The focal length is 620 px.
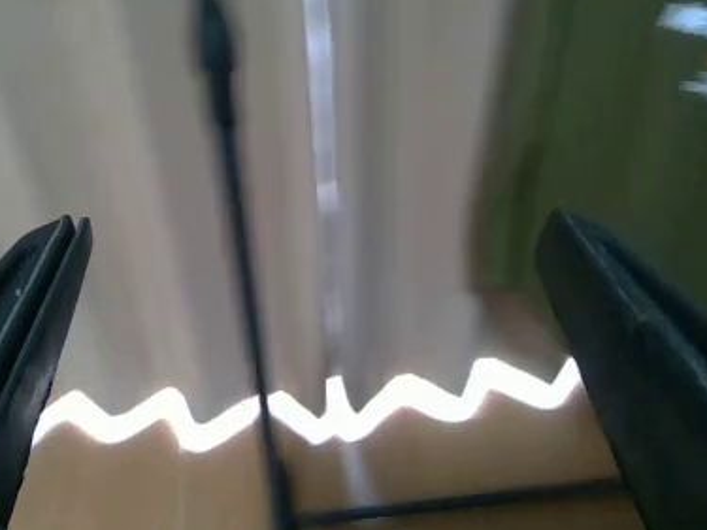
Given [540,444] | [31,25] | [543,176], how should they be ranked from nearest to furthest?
1. [31,25]
2. [543,176]
3. [540,444]

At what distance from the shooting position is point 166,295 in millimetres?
923

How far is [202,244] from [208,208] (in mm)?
61

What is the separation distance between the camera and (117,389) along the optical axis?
1.06 metres

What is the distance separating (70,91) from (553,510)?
0.94m

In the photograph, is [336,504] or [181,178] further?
[336,504]

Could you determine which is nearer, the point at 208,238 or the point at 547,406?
the point at 208,238

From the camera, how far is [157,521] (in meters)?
0.93

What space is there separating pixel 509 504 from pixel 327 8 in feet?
2.62

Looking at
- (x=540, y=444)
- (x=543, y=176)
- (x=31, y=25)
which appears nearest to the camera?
(x=31, y=25)

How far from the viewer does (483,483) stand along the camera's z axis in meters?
1.05

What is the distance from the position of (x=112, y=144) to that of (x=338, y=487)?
0.67 m

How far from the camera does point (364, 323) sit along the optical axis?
3.416 feet

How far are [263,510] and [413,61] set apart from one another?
2.283ft

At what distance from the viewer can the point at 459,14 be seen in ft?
2.39

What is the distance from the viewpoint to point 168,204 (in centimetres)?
81.3

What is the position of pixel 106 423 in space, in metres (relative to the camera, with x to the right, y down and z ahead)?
(-0.445, 0.286, 1.060)

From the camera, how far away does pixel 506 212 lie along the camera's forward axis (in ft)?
3.04

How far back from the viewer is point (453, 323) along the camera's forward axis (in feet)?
3.51

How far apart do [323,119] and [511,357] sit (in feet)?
1.95

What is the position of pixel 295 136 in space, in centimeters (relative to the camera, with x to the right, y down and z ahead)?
(-7.8, -16.7, 79.7)

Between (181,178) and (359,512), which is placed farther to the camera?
(359,512)

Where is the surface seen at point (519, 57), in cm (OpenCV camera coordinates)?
(19.6, -25.0, 77.2)
